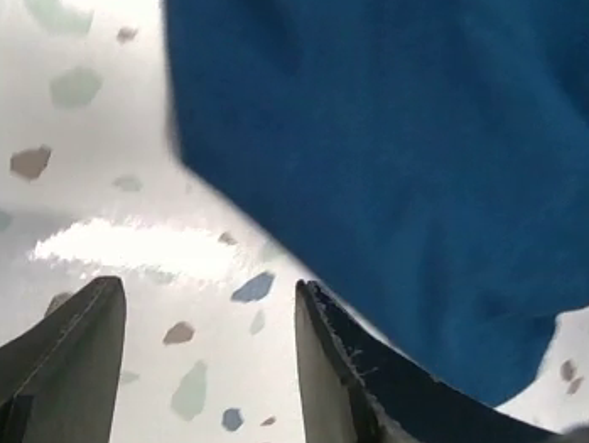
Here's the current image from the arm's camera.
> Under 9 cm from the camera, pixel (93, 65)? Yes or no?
no
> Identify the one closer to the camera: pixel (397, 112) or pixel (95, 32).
pixel (95, 32)
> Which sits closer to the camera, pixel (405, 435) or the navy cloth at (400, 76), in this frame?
pixel (405, 435)
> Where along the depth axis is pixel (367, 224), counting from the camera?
around 22.4 cm
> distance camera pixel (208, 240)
around 20.8 cm
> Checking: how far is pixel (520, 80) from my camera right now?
around 23.2 cm
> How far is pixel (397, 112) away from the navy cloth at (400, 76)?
around 1.2 cm
